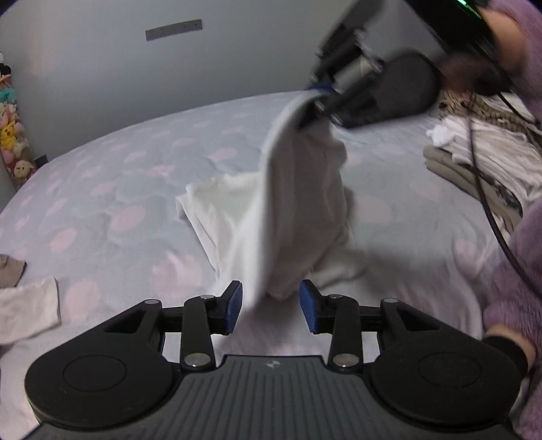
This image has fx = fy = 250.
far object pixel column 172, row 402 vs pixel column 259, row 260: Pixel column 259, row 260
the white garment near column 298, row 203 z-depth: 242 millimetres
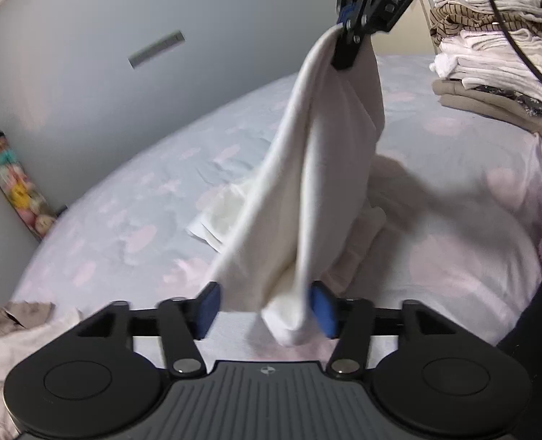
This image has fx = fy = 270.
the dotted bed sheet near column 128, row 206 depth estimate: 600 millimetres
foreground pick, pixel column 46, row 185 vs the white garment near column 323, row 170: The white garment near column 323, row 170
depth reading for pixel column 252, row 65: 1792 millimetres
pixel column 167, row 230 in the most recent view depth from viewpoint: 422 millimetres
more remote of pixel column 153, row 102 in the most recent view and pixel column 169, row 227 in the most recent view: Pixel column 153, row 102 in the most recent view
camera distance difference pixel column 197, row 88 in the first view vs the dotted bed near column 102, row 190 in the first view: 1125 millimetres
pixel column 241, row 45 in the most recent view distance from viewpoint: 1698 millimetres
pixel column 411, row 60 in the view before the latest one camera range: 118 millimetres
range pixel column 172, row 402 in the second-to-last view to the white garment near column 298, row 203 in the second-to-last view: 213 millimetres
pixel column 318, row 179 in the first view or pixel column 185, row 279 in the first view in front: Pixel column 318, row 179 in the first view
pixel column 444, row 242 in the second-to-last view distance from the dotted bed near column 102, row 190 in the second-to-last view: 682 millimetres
